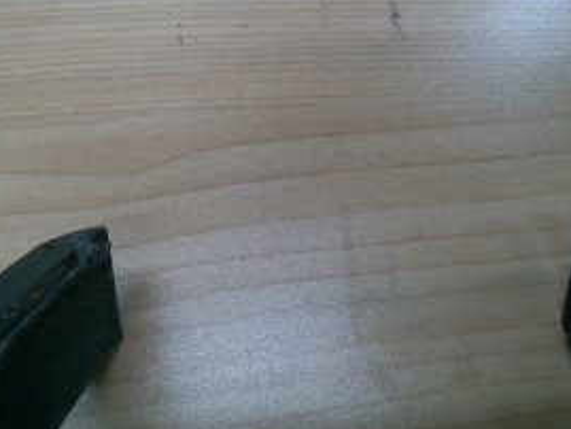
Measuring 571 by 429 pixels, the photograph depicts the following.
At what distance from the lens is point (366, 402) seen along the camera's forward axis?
0.101 meters

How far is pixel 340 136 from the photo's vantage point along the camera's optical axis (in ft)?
0.432

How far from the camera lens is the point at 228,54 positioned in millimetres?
145

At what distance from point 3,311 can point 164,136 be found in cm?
7.9

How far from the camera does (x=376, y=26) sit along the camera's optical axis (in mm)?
150

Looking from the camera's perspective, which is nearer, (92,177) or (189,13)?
(92,177)

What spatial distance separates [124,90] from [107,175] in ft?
0.097

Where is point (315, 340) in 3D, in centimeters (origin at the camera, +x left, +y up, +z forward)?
(-0.7, -2.9, 10.7)

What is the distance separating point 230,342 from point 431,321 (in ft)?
0.157

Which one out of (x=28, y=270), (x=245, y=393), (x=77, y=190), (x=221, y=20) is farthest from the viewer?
(x=221, y=20)

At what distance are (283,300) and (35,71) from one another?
10.5cm

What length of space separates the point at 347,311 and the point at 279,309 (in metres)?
0.016

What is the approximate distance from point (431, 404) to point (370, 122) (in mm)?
77

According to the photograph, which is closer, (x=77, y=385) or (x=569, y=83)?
(x=77, y=385)

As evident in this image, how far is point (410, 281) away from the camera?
0.113 meters

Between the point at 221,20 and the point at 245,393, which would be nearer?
the point at 245,393

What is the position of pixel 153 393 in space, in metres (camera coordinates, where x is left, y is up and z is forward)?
(0.029, -0.040, 0.103)

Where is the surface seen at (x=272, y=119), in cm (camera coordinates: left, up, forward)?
(0.4, 2.7, 13.4)

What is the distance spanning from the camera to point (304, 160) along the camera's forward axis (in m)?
0.128

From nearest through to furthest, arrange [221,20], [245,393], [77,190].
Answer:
[245,393] → [77,190] → [221,20]

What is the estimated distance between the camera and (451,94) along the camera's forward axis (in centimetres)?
13.8

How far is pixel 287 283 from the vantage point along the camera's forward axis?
11.3 centimetres

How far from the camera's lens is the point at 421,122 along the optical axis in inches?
5.26
